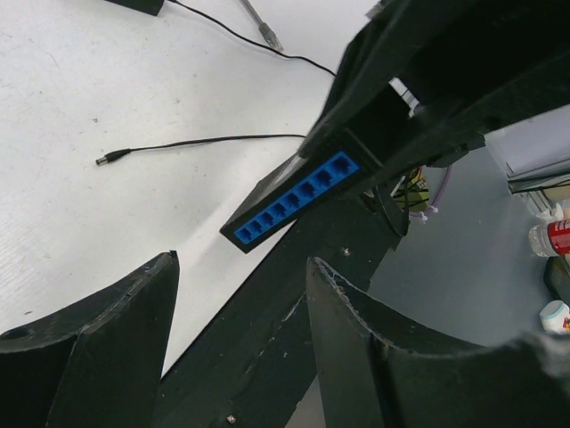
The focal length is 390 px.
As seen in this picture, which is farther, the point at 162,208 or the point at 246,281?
the point at 246,281

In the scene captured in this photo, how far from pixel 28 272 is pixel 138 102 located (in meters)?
0.198

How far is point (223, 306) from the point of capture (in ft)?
1.288

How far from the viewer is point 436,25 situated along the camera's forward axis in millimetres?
161

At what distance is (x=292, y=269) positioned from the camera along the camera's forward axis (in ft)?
1.478

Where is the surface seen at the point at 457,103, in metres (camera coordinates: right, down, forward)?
(0.082, -0.052, 0.190)

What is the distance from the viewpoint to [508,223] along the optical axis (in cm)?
75.4

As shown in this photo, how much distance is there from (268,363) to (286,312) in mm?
58

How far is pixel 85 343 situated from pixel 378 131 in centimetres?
17.3

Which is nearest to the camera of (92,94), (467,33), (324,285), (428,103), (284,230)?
(324,285)

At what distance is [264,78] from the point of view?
49.9 centimetres

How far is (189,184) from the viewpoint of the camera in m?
0.403

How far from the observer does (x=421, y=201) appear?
2.026 feet

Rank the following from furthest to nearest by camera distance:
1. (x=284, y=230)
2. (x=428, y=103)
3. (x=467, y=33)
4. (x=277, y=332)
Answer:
(x=284, y=230)
(x=277, y=332)
(x=428, y=103)
(x=467, y=33)

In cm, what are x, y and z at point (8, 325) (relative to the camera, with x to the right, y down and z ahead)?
(-21.9, 8.8, 28.4)

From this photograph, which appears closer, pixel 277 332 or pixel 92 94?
pixel 92 94

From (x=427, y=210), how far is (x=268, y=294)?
0.319m

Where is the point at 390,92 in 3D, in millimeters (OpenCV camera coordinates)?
(58, -68, 221)

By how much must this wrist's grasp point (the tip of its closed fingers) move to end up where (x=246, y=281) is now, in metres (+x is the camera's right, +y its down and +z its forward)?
(-0.025, 0.054, 0.265)

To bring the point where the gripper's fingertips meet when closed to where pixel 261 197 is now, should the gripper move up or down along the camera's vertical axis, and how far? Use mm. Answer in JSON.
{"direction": "up", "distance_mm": 29}

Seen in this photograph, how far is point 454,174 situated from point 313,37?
33.7 centimetres

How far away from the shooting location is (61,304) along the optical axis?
0.309 metres

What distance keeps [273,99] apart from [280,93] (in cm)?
1.6

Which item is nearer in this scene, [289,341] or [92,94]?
[92,94]

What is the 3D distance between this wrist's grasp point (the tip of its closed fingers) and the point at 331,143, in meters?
0.083

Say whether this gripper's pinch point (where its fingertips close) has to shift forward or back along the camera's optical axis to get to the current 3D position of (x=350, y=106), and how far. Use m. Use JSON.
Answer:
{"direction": "forward", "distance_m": 0.041}

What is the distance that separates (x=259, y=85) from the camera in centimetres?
49.1
